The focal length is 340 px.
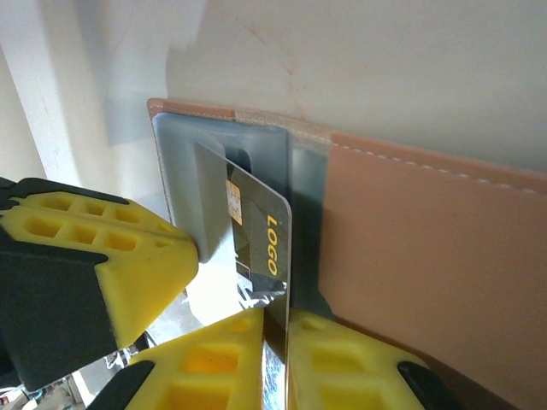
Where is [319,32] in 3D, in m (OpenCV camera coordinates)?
(0.011, -0.039, 0.076)

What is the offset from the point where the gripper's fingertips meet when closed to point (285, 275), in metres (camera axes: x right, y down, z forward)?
(0.002, -0.017, -0.014)

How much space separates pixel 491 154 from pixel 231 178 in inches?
2.34

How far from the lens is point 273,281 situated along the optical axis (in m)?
0.09

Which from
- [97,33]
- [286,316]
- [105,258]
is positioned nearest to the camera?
[286,316]

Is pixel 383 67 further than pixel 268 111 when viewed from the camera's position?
No

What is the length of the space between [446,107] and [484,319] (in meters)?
0.04

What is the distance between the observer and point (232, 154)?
0.09m

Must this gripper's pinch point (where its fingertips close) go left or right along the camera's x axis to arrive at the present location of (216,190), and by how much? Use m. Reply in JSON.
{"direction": "left", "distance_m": 0.018}

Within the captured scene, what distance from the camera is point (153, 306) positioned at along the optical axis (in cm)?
12.0

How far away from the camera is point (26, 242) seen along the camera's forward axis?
98 millimetres

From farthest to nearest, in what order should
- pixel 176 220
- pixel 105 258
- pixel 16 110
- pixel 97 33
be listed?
pixel 16 110, pixel 97 33, pixel 176 220, pixel 105 258

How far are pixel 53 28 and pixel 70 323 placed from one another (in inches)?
9.61

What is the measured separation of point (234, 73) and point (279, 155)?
0.04 m

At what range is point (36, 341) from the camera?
0.342 ft

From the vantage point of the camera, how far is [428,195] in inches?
2.46

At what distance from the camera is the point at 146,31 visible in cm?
13.8

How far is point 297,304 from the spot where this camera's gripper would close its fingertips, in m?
0.009

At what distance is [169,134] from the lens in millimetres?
117

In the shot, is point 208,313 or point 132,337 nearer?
point 132,337

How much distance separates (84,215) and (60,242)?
0.065 ft

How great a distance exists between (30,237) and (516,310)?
0.12m

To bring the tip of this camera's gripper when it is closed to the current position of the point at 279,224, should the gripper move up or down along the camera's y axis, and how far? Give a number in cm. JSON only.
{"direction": "up", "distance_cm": 2.9}

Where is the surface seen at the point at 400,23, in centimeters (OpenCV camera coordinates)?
(2.4, -3.4, 6.2)

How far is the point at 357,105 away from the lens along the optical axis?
0.242 ft

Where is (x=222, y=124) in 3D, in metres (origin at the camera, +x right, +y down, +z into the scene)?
(-0.014, -0.023, 0.097)

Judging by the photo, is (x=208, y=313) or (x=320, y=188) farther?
(x=208, y=313)
